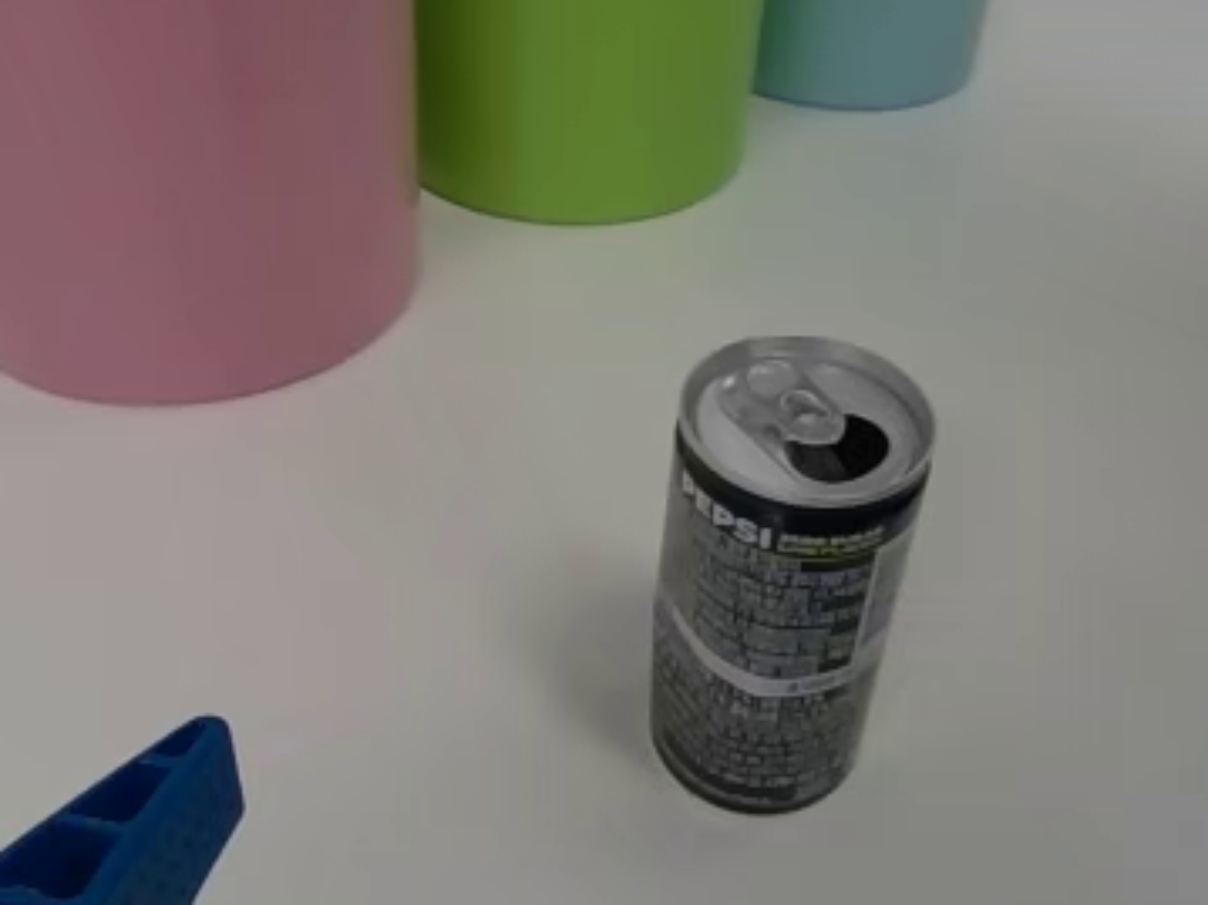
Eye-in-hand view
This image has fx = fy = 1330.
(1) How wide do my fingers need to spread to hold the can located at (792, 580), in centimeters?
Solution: Close to 5.1 centimeters.
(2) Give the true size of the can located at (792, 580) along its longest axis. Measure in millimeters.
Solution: close to 110 millimeters
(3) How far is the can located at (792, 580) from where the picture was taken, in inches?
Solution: 10.2 inches from the camera.
